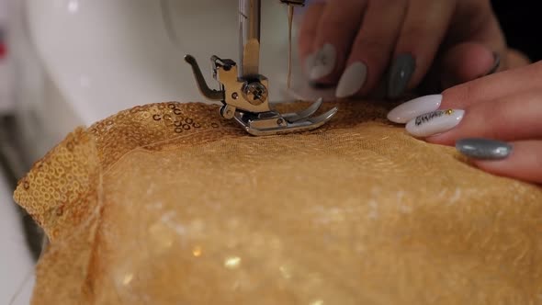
1. i need the depth for the sewing machine presser foot
Approximately 22.4 centimetres.
2. Estimate how far from the lens the sewing machine needle is.
23.7 centimetres or so.
3. The spot at (429, 214) vs the spot at (116, 62), which is nearer the lens?
Going with the spot at (429, 214).
4. Give me the depth of the spot at (527, 127).
Estimated at 21.3 centimetres.
5. Does the spot at (398, 76) lie beyond 70 centimetres of the camera? (yes/no)
No.
6. From the sewing machine needle located at (289, 43), how far is the sewing machine presser foot located at (254, 101)?
roughly 2.5 centimetres
